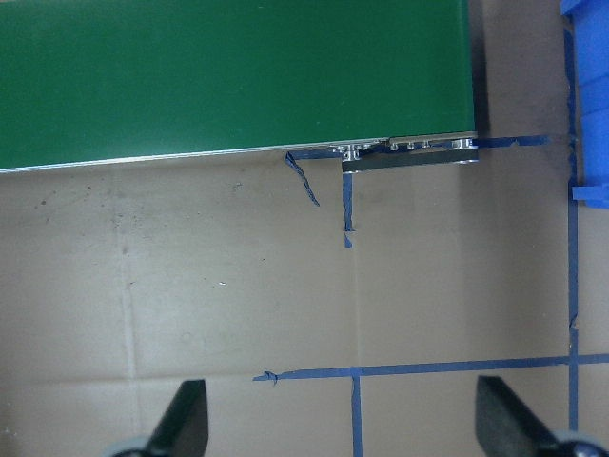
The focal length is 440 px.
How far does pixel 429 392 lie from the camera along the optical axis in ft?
1.60

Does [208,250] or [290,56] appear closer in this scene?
[290,56]

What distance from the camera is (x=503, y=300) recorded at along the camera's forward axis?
0.48 m

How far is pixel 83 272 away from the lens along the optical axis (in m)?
0.48

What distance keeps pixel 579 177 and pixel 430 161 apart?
0.613ft

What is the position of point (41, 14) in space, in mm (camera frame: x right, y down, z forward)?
(-241, -195, 400)

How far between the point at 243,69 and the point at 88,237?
250 mm

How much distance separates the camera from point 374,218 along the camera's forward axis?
475mm

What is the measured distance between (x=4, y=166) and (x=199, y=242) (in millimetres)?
193

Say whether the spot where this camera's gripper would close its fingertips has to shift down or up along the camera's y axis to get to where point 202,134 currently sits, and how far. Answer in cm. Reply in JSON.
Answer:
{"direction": "up", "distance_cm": 14.3}

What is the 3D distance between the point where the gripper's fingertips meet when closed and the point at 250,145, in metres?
0.28

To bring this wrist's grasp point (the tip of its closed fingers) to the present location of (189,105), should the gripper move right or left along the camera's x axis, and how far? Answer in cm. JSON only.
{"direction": "left", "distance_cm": 11.7}

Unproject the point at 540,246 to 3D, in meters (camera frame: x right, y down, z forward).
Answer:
(0.251, 0.019, 0.475)

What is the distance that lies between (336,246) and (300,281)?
0.181 feet

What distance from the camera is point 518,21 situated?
0.46 m

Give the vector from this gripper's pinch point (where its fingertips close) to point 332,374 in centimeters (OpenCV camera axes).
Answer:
(1.7, 10.4, 32.8)

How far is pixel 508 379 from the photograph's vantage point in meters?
0.48

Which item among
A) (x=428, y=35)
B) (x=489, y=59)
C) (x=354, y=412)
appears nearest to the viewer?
(x=428, y=35)

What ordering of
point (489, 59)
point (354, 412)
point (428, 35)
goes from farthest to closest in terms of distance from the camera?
point (354, 412) → point (489, 59) → point (428, 35)

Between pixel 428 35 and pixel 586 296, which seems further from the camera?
pixel 586 296

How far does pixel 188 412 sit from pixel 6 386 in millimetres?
498

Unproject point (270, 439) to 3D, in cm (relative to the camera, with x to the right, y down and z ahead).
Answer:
(-4.0, 23.6, 49.5)

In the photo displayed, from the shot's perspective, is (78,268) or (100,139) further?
(78,268)

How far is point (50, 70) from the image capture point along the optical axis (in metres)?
0.40

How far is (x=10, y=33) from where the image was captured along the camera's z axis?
40.2 centimetres

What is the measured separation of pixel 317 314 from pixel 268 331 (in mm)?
57

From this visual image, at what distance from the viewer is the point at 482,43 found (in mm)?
460
